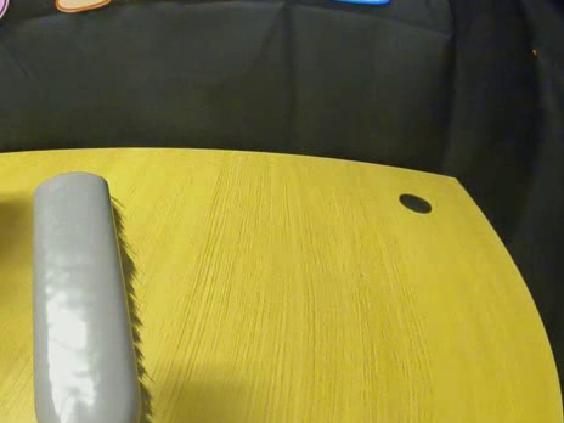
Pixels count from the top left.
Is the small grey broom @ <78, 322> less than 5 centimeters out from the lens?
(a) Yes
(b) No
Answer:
(b) No
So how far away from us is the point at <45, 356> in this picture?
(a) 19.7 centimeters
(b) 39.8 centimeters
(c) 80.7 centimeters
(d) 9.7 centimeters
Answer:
(d) 9.7 centimeters
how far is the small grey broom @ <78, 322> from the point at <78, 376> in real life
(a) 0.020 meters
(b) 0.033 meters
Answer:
(a) 0.020 meters
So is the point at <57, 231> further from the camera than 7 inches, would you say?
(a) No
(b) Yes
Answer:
(a) No
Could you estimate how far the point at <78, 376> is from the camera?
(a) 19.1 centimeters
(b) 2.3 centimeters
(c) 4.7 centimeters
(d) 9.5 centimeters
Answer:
(d) 9.5 centimeters
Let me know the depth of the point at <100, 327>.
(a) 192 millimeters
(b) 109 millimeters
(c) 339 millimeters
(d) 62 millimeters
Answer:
(b) 109 millimeters
